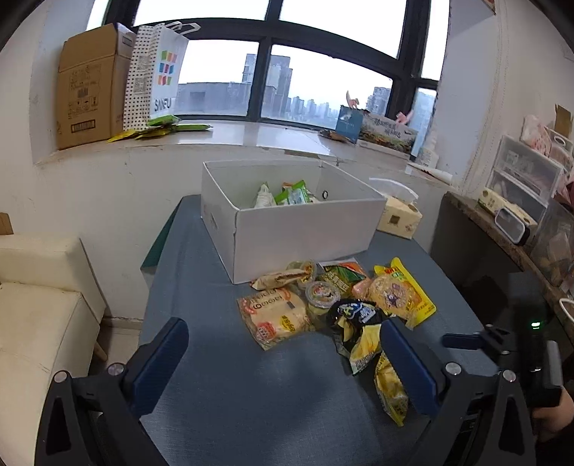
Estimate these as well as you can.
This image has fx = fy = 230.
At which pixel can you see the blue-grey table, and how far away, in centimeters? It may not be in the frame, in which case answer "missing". <221, 398>, 18.3 cm
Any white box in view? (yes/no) yes
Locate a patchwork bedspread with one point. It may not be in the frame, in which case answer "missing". missing
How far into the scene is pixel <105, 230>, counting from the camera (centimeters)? around 53.0 cm
